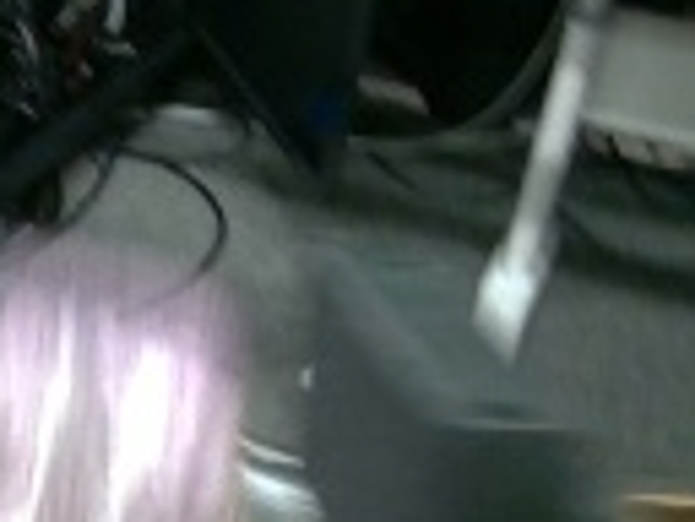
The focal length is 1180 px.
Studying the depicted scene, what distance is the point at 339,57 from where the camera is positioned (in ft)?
4.98

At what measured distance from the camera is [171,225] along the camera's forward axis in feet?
5.61

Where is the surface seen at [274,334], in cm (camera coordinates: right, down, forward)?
(-9.8, 9.4, 153.1)

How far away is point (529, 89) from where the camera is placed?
1.91 meters

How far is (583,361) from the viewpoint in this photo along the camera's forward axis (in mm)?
1577

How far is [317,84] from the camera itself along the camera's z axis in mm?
1584

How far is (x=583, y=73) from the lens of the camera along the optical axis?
4.974 feet

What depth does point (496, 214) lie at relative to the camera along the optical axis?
1845 mm

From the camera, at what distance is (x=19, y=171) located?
1.62 metres

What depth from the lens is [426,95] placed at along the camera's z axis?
201.5cm
